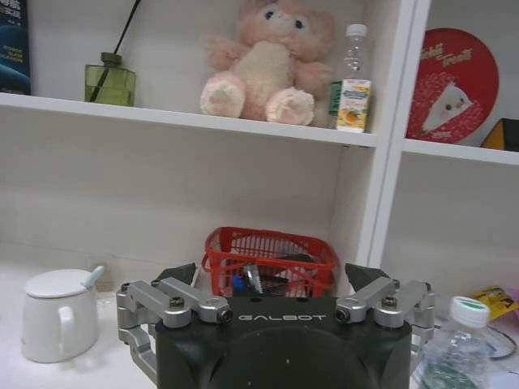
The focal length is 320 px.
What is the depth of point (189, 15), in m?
0.662
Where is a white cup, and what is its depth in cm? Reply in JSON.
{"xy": [60, 330], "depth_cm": 40.3}
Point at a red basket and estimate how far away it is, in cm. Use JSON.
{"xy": [263, 249], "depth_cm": 72.4}
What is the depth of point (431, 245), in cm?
71.7
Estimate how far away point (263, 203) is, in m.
0.721
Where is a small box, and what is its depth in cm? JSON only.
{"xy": [15, 69], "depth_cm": 65.9}
